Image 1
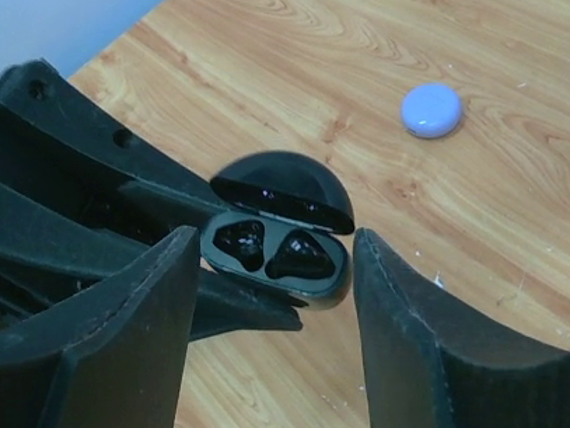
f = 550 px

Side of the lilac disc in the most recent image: right.
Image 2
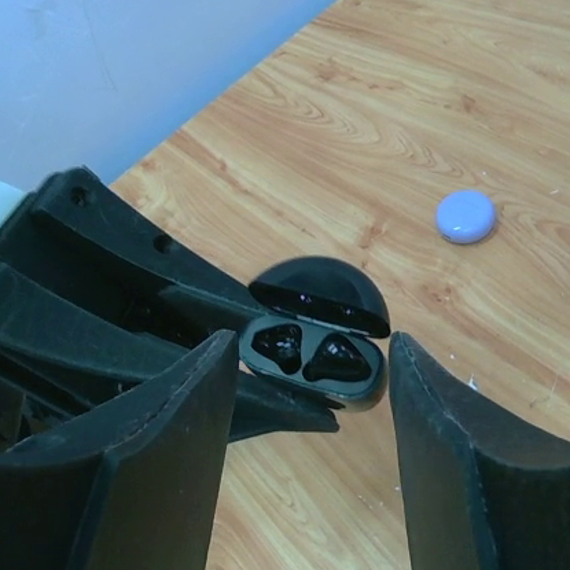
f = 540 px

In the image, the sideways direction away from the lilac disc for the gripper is left.
